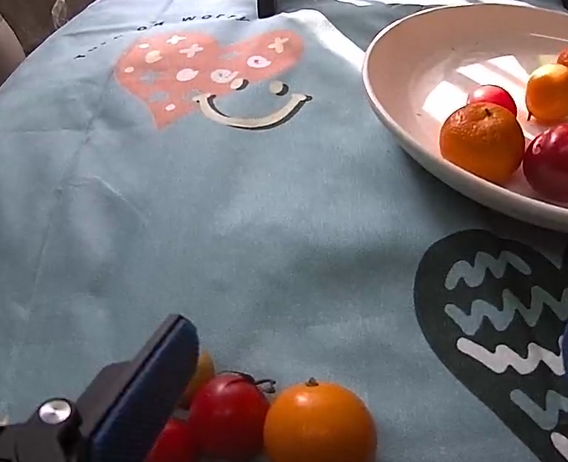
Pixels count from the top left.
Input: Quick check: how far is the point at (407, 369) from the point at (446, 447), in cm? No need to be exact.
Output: 4cm
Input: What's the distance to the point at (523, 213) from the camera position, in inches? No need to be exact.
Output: 7in
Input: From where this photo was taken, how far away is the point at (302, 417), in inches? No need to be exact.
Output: 5in
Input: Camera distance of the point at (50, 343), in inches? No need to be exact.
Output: 8in
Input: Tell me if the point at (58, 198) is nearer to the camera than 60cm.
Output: yes
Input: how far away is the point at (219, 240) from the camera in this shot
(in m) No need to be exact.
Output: 0.23m
